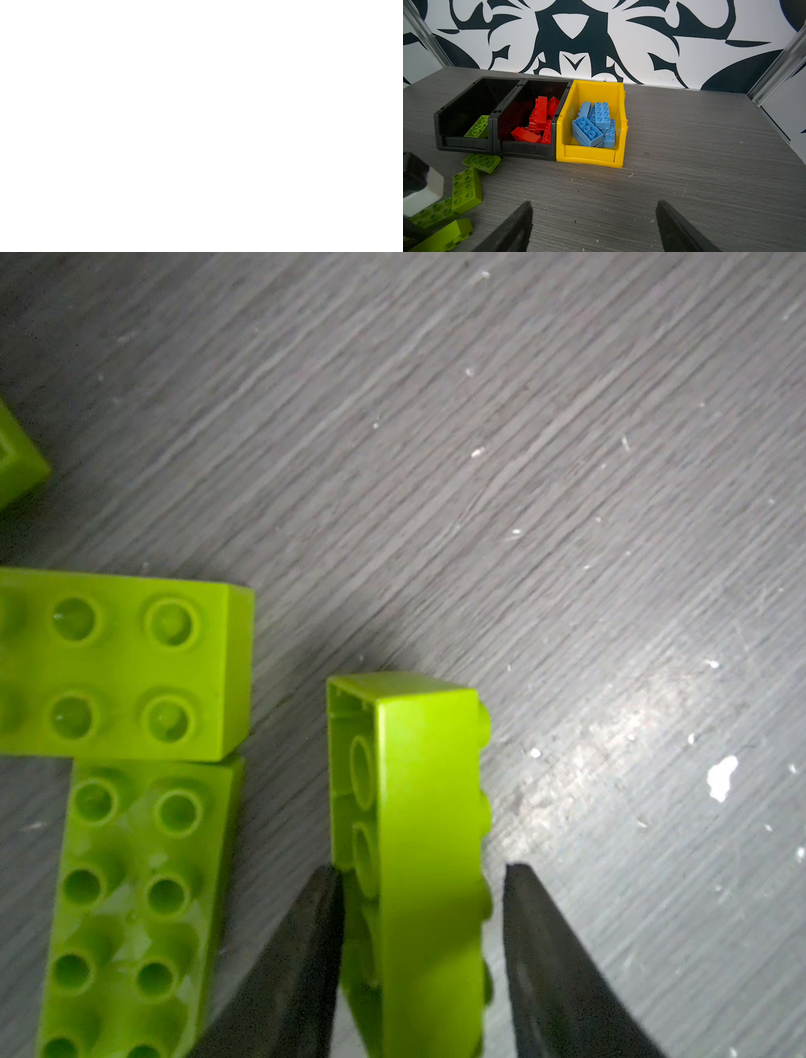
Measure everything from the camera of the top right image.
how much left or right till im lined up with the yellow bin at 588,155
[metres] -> 0.011 metres left.
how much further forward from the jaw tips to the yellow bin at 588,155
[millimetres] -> 140 millimetres.
